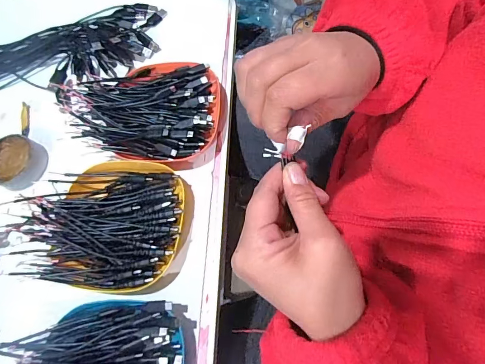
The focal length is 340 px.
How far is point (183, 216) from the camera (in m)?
0.357
